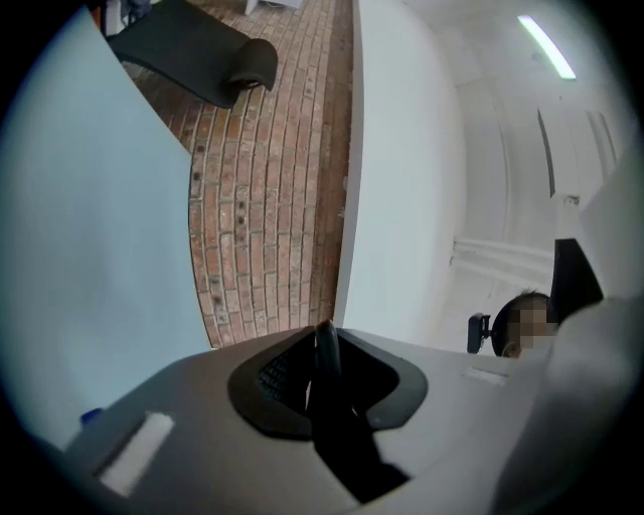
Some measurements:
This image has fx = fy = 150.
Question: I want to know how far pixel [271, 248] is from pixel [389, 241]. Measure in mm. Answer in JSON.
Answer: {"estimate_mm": 584}

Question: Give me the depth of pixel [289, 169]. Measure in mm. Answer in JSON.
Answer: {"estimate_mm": 588}

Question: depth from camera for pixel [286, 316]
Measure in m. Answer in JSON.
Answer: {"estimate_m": 0.748}

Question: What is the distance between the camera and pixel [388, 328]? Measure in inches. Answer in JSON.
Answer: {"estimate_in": 37.9}

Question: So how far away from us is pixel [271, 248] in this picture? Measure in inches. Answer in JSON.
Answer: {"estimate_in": 25.0}

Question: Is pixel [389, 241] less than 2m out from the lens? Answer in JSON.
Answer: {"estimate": true}

